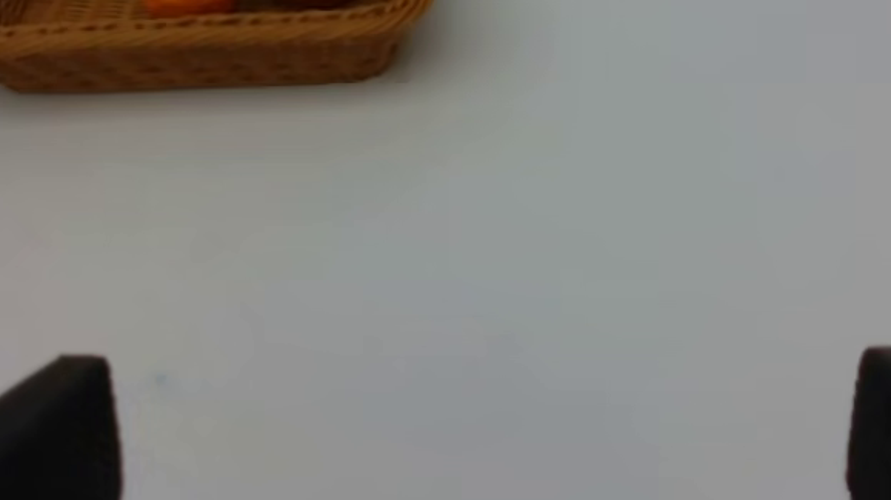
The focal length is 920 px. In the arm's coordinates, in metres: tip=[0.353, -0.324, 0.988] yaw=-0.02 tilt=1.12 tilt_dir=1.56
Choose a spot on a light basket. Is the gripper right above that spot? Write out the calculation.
Light basket: at (200, 57)
Going straight down, the gripper lands: below the image
Error right in the image ≈ -0.153 m
Error up in the image ≈ 0.332 m
Image right, in the arm's axes = (cos(yaw), sin(yaw)) = (cos(-0.02), sin(-0.02)) = (1.000, -0.020)
Image up, in the arm's axes = (-sin(yaw), cos(yaw)) = (0.020, 1.000)
Move = error right · image right + error up · image up = -0.153 · (1.000, -0.020) + 0.332 · (0.020, 1.000) = (-0.146, 0.335) m
Target = tip + move = (0.353, -0.324) + (-0.146, 0.335) = (0.207, 0.011) m
Distance to move = √((-0.146)² + 0.335²) = 0.365 m
Lined up (within 0.02 m)? 0.365 ≥ 0.02, so no
